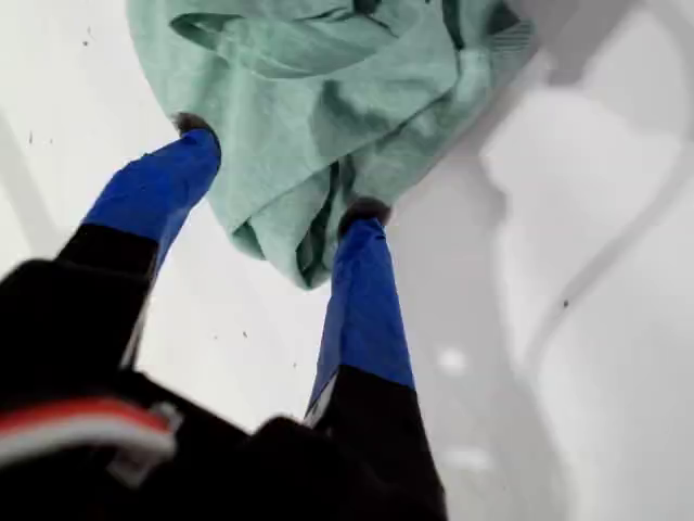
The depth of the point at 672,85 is nineteen centimetres.
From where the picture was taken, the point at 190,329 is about thirty-seven centimetres away.
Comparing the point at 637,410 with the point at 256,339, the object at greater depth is the point at 256,339.
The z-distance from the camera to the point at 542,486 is twenty-six centimetres.
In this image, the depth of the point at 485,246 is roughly twenty-four centimetres.
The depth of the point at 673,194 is twenty centimetres.
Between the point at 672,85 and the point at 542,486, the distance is nineteen centimetres.
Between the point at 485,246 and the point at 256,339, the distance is seventeen centimetres.
